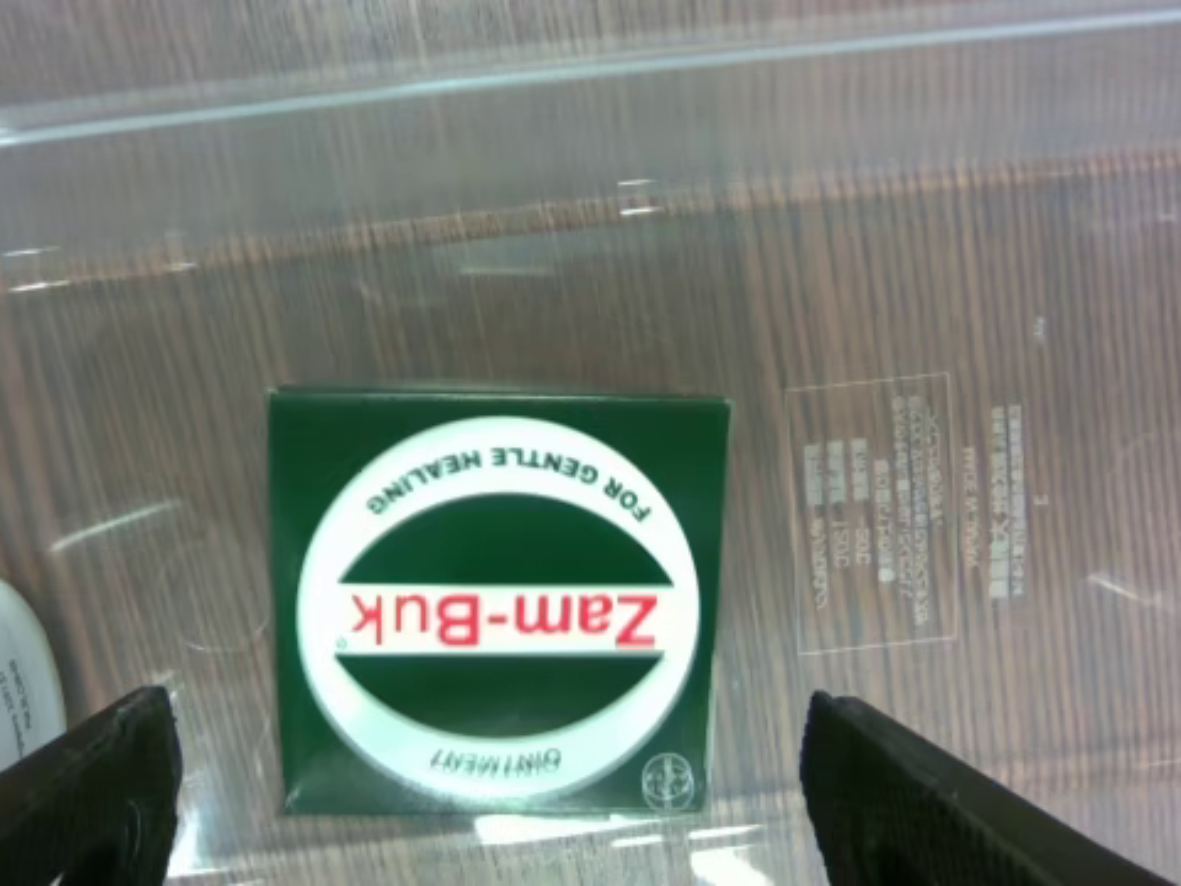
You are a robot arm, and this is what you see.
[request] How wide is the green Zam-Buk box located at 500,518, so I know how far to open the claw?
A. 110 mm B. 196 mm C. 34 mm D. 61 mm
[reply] D
